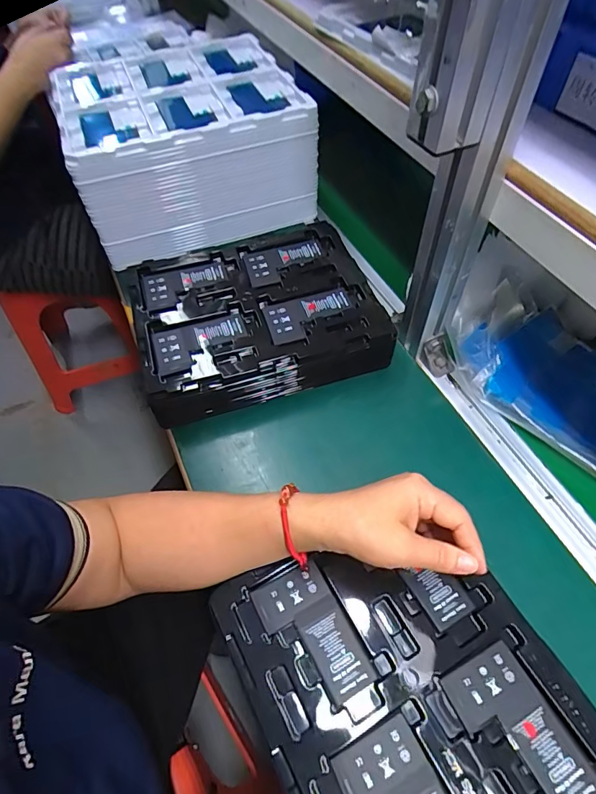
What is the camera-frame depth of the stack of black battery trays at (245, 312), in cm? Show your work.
Edges: (142, 383), (389, 317)
True span parallel to the image plane ≈ 31.5 cm
Span in pixels = √((389 − 142)² + (383 − 317)²) = 256 px
Focal length ≈ 440 px
Depth = focal length × true span ÷ span in pixels = 440 × 31.5 ÷ 256 = 54.1 cm
